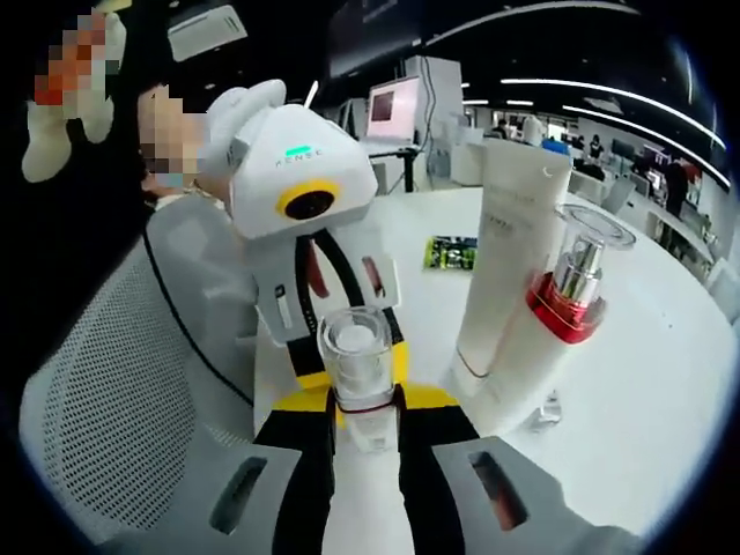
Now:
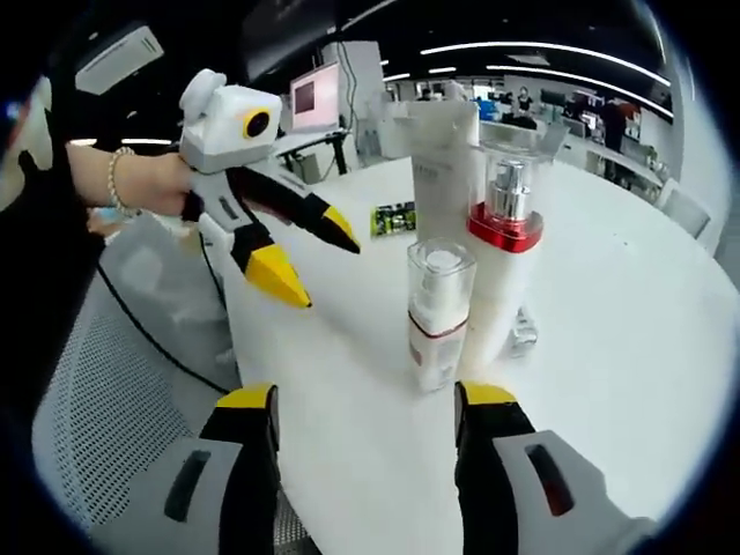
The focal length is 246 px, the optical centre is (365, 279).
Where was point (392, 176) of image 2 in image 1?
[458, 206]
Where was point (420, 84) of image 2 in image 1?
[497, 114]
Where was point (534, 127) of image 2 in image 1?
[602, 178]
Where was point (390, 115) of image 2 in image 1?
[465, 139]
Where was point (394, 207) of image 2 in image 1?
[453, 240]
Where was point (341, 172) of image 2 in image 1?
[408, 190]
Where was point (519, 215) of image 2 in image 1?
[584, 301]
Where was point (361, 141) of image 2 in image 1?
[432, 160]
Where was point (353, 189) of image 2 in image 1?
[417, 210]
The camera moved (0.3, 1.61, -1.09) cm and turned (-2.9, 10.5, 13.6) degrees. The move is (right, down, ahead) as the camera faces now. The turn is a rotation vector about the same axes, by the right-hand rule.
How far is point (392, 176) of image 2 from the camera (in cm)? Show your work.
Same point in image 1: (458, 206)
Lens distortion: too large to triangulate
Depth by eye ≈ 60.8 cm
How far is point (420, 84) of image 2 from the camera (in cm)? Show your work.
Same point in image 1: (497, 114)
Lens distortion: too large to triangulate
Depth by eye ≈ 398.6 cm
